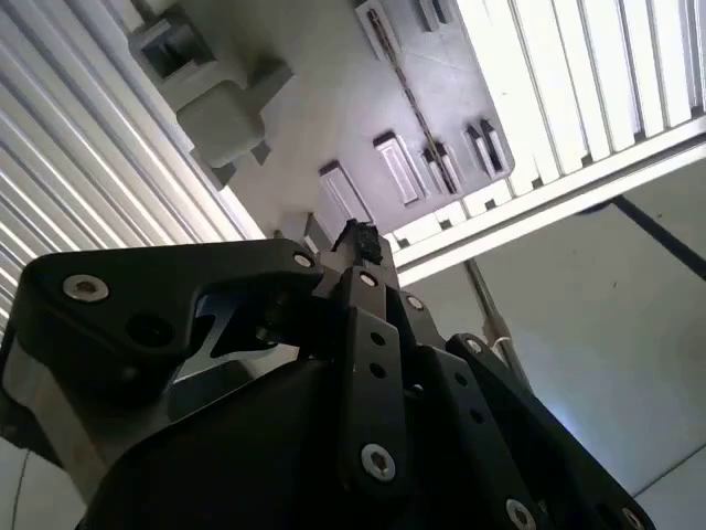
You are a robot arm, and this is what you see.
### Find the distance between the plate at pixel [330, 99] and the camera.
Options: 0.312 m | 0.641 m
0.312 m

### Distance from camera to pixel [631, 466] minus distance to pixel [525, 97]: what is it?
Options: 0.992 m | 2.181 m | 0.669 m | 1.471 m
1.471 m

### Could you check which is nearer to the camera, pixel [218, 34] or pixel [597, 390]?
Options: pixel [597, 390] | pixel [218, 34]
pixel [218, 34]

